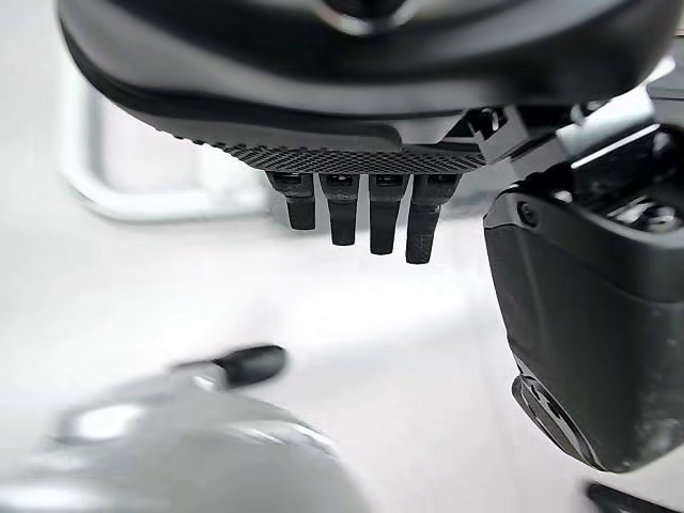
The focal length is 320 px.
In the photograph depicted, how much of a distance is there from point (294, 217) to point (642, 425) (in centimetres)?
14.4

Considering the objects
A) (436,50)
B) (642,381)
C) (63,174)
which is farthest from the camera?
(63,174)

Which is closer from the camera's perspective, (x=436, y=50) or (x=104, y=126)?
(x=436, y=50)

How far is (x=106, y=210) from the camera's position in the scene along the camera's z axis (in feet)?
1.560

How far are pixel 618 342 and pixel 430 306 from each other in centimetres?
57.5

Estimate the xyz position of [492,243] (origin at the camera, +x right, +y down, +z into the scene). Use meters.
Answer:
(0.037, -0.006, 0.088)

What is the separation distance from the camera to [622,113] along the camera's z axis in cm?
5.3

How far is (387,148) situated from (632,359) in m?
0.066

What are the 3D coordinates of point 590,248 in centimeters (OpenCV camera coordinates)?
(4.4, -0.3, 6.1)

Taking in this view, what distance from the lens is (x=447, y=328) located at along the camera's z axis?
2.074ft

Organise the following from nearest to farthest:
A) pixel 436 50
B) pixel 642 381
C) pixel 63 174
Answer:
pixel 436 50 → pixel 642 381 → pixel 63 174

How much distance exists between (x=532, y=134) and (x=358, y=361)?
54.7 centimetres

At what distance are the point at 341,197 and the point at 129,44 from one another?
10.6cm

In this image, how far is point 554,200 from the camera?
6.4cm

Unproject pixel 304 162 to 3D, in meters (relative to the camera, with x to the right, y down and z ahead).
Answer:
(-0.015, -0.029, 0.092)

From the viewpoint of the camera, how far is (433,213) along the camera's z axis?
15.6 centimetres

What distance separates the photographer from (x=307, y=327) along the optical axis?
55.7 centimetres

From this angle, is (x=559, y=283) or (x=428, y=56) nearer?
(x=428, y=56)

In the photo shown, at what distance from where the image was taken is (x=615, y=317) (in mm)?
63

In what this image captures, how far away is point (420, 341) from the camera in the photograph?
24.06 inches

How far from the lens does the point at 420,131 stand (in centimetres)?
5.9

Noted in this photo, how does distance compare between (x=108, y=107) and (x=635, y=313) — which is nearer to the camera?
(x=635, y=313)

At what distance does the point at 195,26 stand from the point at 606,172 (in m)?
0.070
